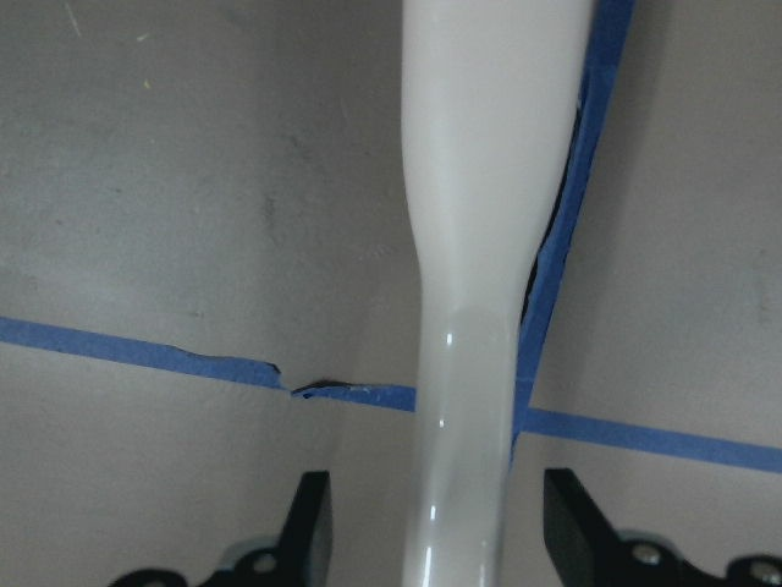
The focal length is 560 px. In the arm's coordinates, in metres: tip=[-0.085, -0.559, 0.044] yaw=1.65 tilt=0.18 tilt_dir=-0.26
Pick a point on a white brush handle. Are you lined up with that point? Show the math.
White brush handle: pixel (490, 66)
Going straight down, the gripper lands at: (436, 502)
Gap right in the picture ≈ 0.011 m
Gap up in the picture ≈ 0.113 m
Picture right, in the arm's axes = (cos(yaw), sin(yaw)) = (cos(1.65), sin(1.65)) = (-0.079, 0.997)
Picture up, in the arm's axes = (-sin(yaw), cos(yaw)) = (-0.997, -0.079)
Move = gap right · picture right + gap up · picture up = 0.011 · (-0.079, 0.997) + 0.113 · (-0.997, -0.079) = (-0.114, 0.002) m
Target = tip + move = (-0.085, -0.559) + (-0.114, 0.002) = (-0.199, -0.557) m
Distance to move = √((-0.114)² + 0.002²) = 0.114 m
Lined up (within 0.02 m)? 0.114 ≥ 0.02, so no
